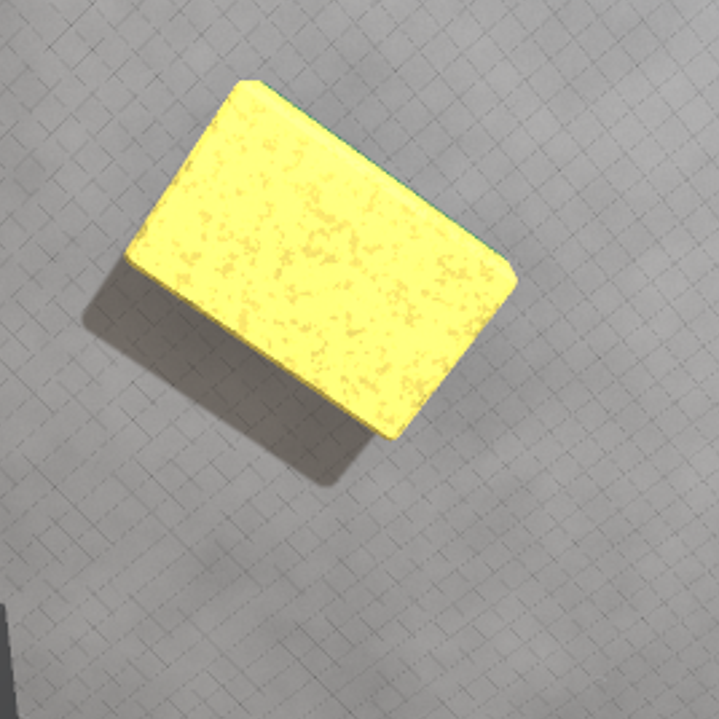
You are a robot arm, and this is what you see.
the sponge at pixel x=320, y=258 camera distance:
25.5 centimetres
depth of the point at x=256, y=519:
30.9 centimetres
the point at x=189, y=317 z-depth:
29.0 centimetres
